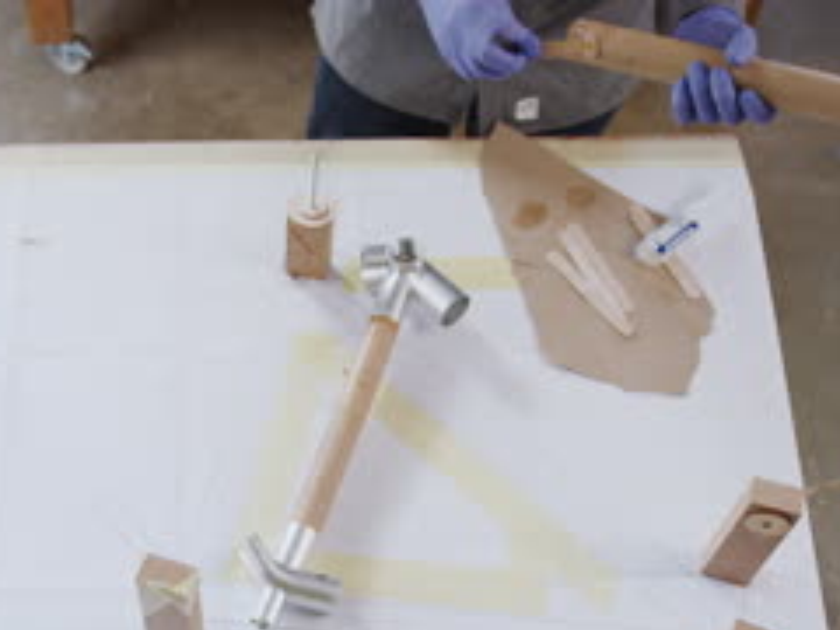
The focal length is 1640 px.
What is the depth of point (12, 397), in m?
2.187
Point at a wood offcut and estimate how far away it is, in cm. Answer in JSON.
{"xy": [173, 607], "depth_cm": 187.2}
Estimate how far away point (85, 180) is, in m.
2.379
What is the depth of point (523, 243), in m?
2.335
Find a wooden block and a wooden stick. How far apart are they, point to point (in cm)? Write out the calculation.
Wooden block: at (754, 530), depth: about 195.9 cm
Wooden stick: at (348, 425), depth: about 210.2 cm
Difference in the image plane: about 49.5 cm
Depth difference = 210.2 - 195.9 = 14.3 cm
Distance = sqrt(difference in the image plane^2 + depth difference^2) = sqrt(49.5^2 + 14.3^2) = 51.5 cm
